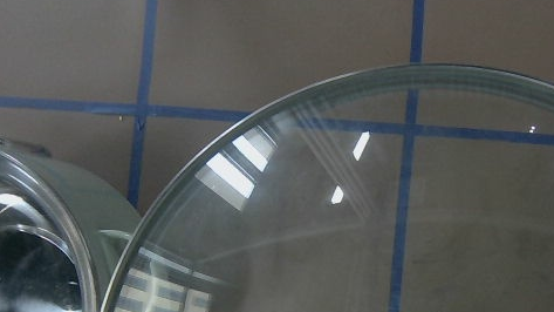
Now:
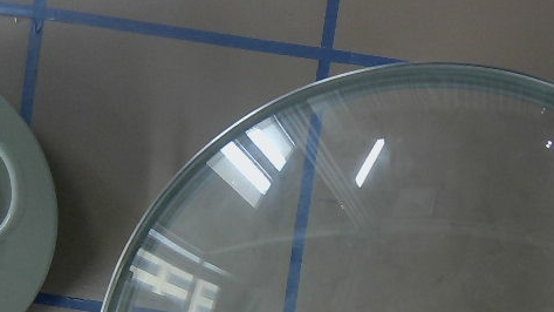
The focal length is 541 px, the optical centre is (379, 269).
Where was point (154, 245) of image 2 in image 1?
moved
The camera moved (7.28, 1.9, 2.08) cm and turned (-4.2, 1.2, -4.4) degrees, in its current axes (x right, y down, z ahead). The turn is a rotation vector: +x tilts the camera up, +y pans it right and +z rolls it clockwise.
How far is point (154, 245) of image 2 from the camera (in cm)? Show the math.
Match in image 1: it moved, so can't triangulate
Depth by eye ≈ 20.6 cm
